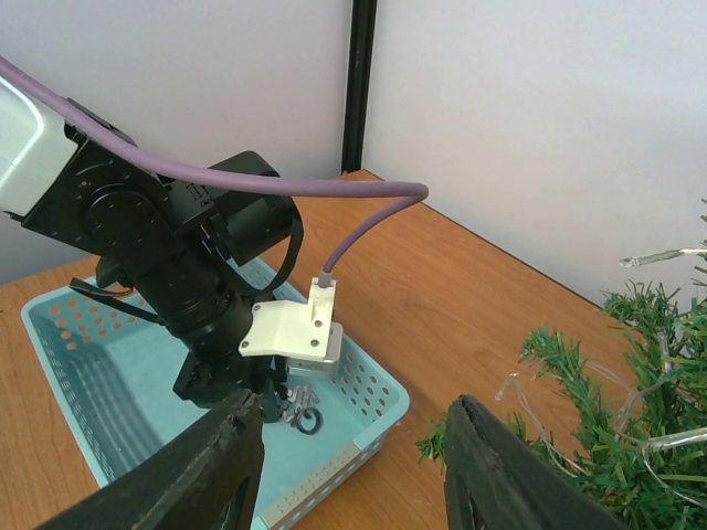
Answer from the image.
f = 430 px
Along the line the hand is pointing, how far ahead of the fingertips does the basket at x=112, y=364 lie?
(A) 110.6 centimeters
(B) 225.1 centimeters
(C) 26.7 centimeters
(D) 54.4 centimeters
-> (C)
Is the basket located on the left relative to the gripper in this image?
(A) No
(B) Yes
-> (B)
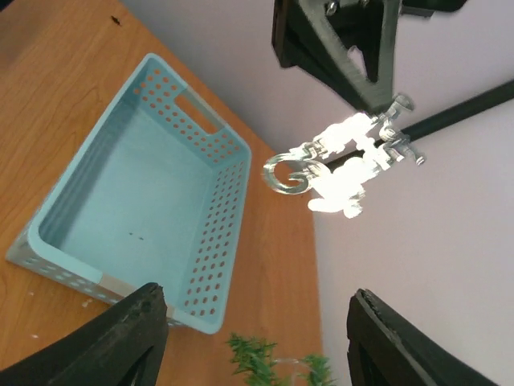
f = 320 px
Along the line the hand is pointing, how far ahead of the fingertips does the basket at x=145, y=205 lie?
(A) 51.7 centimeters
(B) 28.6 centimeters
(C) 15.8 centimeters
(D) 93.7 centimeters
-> (B)
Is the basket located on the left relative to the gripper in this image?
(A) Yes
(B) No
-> (A)
